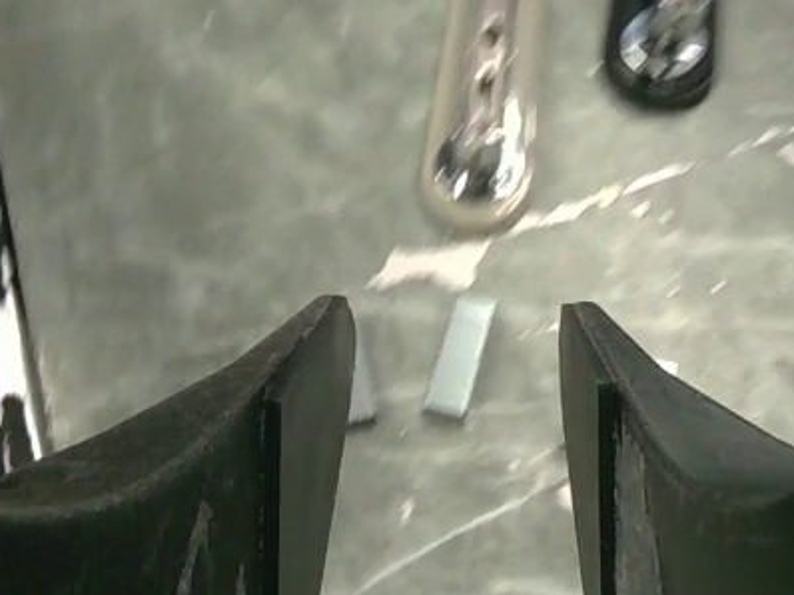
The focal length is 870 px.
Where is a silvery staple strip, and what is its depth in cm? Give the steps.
Position in the image: (475, 308)
Opposite edges: (444, 416), (475, 296)
Size in pixels = sqrt((475 - 444)^2 + (416 - 296)^2) = 124 px
True size ≈ 3.7 cm
Distance from the camera = focal length * true size / size in pixels = 870 * 3.7 / 124 = 26.0 cm
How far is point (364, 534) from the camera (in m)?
0.24
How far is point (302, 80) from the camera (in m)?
0.31
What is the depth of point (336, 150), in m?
0.30
